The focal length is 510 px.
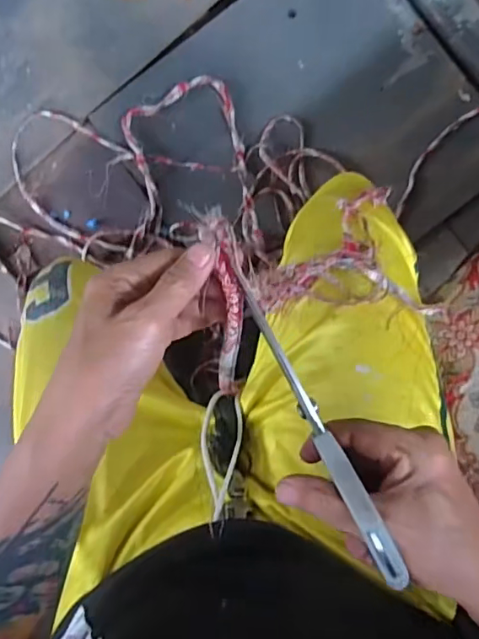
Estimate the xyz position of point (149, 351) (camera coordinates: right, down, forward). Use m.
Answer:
(-0.051, 0.017, 0.291)

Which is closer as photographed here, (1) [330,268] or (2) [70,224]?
(1) [330,268]

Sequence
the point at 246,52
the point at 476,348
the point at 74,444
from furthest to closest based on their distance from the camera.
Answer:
the point at 246,52 > the point at 476,348 > the point at 74,444

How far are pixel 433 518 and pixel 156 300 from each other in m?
0.201

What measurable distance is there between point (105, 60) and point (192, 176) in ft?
0.940

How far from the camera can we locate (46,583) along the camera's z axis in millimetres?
306

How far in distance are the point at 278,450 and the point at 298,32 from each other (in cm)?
80.9

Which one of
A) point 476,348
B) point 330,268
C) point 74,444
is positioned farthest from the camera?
point 476,348

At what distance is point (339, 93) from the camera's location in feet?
3.020

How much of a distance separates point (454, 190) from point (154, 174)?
55.7cm

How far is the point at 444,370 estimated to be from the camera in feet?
1.636

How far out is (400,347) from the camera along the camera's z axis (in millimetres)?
428

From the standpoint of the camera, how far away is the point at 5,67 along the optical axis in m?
0.950

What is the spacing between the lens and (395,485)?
31.4 centimetres

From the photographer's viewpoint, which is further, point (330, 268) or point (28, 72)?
point (28, 72)

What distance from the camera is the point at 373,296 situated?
0.430m

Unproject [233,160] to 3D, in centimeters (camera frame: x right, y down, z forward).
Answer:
(-1.2, -30.1, 93.1)

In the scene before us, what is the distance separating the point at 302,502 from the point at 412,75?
0.881 meters

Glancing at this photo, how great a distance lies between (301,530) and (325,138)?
2.398ft

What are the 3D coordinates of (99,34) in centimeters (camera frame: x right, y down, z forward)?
(-27.1, -55.6, 93.4)

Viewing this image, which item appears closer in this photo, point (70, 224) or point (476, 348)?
point (476, 348)

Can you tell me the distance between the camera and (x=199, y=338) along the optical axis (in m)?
0.939

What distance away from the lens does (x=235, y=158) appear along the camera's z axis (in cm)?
93.1
